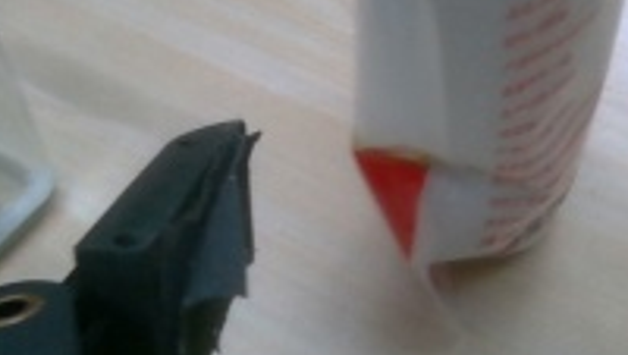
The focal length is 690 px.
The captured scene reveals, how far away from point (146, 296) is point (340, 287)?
0.429 ft

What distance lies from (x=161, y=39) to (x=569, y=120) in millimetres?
185

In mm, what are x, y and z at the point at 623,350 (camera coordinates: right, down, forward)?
(83, 46, 178)

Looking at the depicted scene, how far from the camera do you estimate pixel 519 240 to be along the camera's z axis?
0.19 meters

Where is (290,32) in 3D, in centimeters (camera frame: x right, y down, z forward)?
(-0.9, -6.0, 28.3)

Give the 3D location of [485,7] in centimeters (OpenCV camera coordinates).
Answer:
(3.1, -3.1, 12.0)

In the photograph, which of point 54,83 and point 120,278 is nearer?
point 120,278

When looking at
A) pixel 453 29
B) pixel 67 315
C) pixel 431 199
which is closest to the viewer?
pixel 67 315

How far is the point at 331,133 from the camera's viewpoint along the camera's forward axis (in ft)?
0.79

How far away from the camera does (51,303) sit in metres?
0.07

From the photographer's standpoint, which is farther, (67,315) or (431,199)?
(431,199)

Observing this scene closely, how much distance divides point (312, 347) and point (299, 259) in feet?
0.09

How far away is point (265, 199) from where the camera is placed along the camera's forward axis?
22.2 centimetres

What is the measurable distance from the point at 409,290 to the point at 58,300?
13.8 cm

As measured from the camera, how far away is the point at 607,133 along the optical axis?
23.4 centimetres

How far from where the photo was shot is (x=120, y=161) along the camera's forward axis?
23.8cm

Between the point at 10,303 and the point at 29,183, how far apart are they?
6.24 inches

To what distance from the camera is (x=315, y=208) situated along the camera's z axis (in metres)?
0.22

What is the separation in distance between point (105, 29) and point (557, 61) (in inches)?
8.34

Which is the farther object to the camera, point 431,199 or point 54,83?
point 54,83

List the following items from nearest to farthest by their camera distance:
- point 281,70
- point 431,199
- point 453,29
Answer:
point 453,29 < point 431,199 < point 281,70

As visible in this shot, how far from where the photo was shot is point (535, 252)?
7.90 inches

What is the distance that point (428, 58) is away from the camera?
0.13 metres
